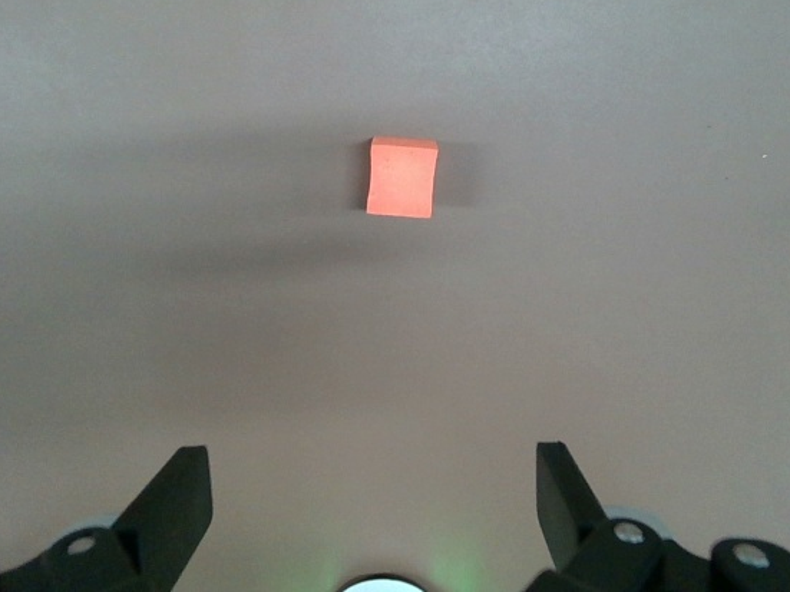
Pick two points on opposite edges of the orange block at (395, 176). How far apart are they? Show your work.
Physical span ≈ 5.4 cm
Edge pixels: (372, 175), (433, 179)
Span in pixels = sqrt((433 - 372)^2 + (179 - 175)^2) = 61 px
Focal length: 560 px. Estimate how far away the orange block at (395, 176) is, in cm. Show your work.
Distance from the camera = focal length * physical span / span in pixels = 560 * 5.4 / 61 = 49.6 cm
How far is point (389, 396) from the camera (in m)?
0.630
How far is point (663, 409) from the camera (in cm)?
63.8
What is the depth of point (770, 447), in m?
0.655
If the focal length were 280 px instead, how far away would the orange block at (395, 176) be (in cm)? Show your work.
Distance from the camera = focal length * physical span / span in pixels = 280 * 5.4 / 61 = 24.8 cm
